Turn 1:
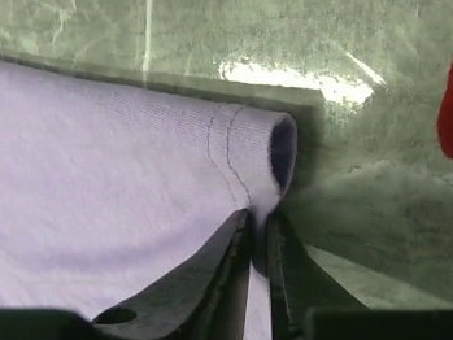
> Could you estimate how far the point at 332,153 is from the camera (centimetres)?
13 cm
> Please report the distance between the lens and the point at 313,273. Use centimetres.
10 cm
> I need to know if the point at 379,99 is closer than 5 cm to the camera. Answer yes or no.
No
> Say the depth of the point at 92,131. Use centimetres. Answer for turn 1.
18 cm
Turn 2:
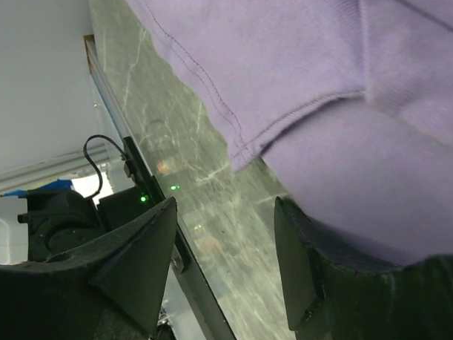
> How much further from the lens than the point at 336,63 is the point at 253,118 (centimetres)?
4 cm
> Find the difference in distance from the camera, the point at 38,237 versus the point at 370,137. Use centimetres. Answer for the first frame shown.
12 cm
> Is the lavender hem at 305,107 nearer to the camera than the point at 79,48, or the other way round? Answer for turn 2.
The lavender hem at 305,107
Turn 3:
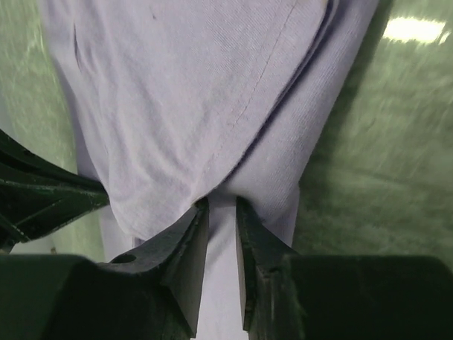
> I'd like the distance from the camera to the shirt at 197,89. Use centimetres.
14 cm
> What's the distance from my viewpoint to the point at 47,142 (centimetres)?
41 cm
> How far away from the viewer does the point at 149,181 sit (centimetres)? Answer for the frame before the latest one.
38 cm
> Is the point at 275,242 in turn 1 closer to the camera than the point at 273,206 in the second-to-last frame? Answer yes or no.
Yes
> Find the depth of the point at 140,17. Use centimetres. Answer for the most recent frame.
16 cm
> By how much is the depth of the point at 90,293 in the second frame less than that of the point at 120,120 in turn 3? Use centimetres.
14 cm
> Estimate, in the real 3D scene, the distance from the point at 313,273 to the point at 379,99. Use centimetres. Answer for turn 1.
4 cm
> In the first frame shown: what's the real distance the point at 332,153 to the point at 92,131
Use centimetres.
9 cm
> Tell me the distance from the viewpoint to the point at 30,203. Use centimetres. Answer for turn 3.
26 cm
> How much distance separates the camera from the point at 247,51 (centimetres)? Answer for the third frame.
11 cm
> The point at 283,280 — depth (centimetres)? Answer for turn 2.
13 cm
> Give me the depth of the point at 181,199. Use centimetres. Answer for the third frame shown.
18 cm
